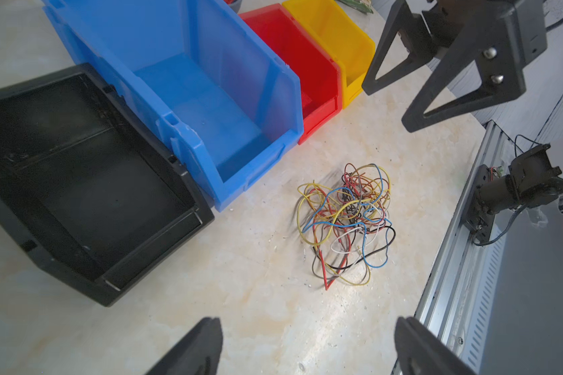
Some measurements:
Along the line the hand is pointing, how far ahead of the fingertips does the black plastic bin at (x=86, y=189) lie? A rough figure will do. I'd say 16 centimetres.
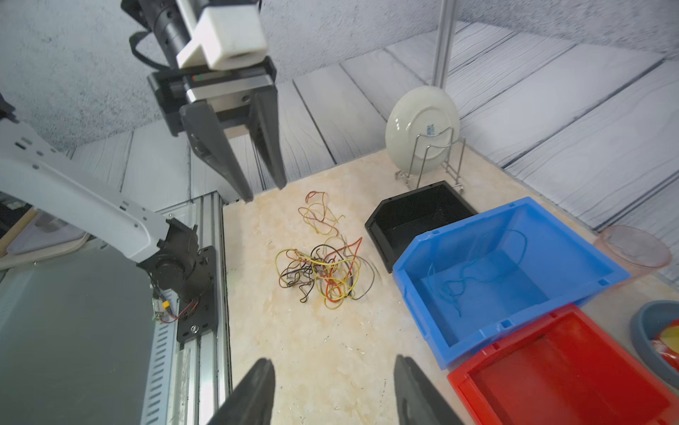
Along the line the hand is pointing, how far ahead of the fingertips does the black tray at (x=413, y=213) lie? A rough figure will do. I'd say 40 centimetres.
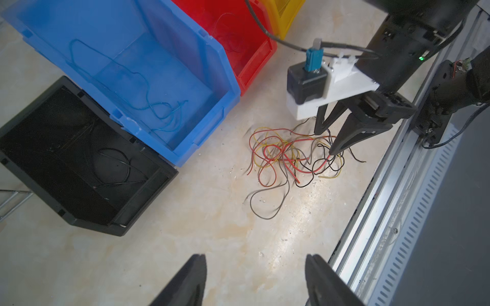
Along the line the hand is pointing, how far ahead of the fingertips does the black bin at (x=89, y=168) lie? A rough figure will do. I'd say 18 centimetres.
